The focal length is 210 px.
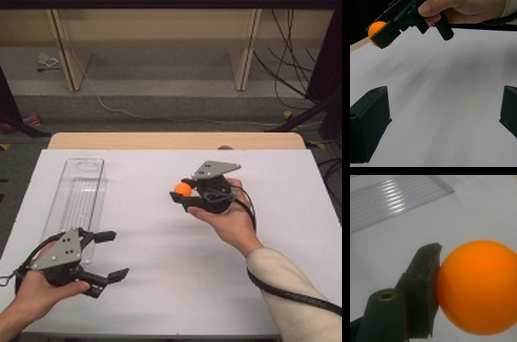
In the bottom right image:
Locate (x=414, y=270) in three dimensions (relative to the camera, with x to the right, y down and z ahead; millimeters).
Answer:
(-7, 4, 78)

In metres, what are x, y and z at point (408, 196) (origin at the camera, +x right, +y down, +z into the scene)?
(-0.038, -0.095, 0.324)

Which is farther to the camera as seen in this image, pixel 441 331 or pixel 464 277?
pixel 441 331

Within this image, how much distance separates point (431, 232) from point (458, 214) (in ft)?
0.16

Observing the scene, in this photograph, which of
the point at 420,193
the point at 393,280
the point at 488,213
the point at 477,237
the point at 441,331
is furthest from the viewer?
the point at 420,193

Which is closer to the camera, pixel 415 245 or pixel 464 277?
pixel 464 277

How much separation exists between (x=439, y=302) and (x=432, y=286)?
1.0 centimetres

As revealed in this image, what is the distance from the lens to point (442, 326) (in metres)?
0.20

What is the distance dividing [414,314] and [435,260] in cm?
2.3

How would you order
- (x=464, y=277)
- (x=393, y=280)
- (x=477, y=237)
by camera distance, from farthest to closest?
(x=477, y=237) → (x=393, y=280) → (x=464, y=277)

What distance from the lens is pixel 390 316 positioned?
61 mm

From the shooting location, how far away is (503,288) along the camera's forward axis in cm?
7.0

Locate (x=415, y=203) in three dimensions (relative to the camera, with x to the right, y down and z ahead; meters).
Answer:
(-0.025, -0.080, 0.311)

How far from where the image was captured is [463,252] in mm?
79

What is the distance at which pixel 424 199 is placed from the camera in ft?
1.04

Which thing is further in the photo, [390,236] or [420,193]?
[420,193]

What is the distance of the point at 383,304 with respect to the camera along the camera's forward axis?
0.07 meters

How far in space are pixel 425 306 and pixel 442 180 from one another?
11.71 inches

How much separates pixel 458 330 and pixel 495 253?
13.7 centimetres

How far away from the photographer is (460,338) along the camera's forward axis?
0.19 metres

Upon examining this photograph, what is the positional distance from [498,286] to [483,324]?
0.01m

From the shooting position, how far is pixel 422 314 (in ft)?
0.24

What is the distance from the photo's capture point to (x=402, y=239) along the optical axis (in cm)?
27.0
